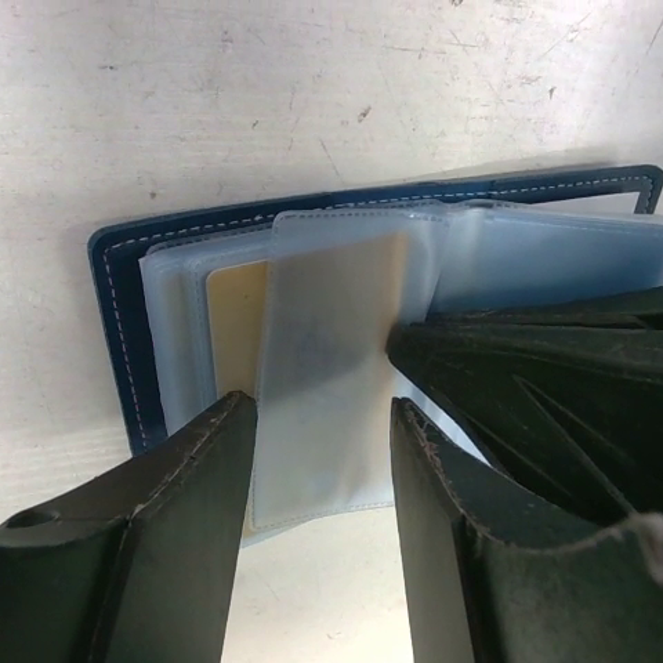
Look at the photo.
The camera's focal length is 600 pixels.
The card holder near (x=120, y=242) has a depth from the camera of 5.2 inches.
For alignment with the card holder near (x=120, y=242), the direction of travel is left.
